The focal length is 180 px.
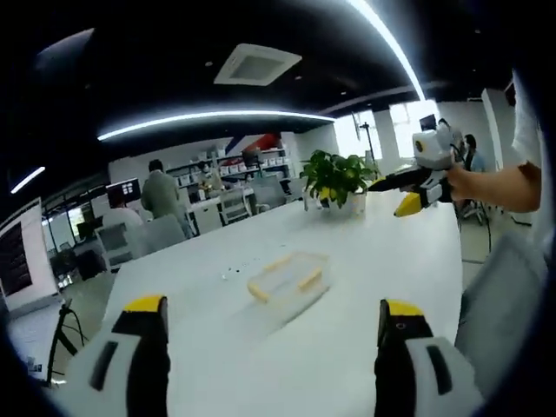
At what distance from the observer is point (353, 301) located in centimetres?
32.3

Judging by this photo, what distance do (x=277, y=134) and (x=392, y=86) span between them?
14.578 feet

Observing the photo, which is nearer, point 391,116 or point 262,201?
point 262,201

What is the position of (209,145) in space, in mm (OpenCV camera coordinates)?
(-2313, -2498, 5930)

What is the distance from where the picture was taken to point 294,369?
0.20 meters

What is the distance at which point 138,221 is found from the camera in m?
1.69

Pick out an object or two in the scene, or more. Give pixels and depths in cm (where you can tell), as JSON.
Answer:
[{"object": "clear plastic food container", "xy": [288, 280]}, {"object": "potted plant", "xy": [337, 181], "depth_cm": 76.7}, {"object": "white counter", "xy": [382, 252], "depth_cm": 46.9}]

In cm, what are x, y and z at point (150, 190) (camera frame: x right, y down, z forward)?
(-165.3, -33.0, 202.9)

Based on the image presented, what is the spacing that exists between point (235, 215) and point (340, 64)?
3699mm

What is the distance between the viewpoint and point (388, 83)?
305.4cm

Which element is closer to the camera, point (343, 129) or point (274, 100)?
point (274, 100)

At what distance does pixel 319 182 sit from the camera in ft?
2.64

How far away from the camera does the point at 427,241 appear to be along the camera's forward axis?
43.1 cm

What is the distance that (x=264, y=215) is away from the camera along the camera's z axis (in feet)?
4.07

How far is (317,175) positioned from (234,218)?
2.76 meters

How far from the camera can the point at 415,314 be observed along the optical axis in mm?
64

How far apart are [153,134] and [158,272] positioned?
5.28 m

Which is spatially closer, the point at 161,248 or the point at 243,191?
the point at 161,248
